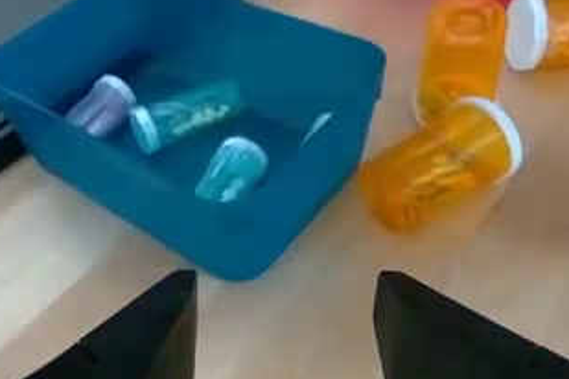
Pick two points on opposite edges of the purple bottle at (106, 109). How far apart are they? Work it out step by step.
Physical size ~ 2.6 cm
Edge pixels: (87, 92), (120, 122)
Apparent size = sqrt((120 - 87)**2 + (122 - 92)**2) = 45 px
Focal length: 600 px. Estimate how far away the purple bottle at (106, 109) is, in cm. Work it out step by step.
Distance = focal length * physical size / apparent size = 600 * 2.6 / 45 = 34.7 cm
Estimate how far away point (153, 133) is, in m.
0.341
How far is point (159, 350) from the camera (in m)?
0.078
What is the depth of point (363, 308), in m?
0.270
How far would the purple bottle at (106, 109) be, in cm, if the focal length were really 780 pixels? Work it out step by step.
Distance = focal length * physical size / apparent size = 780 * 2.6 / 45 = 45.1 cm
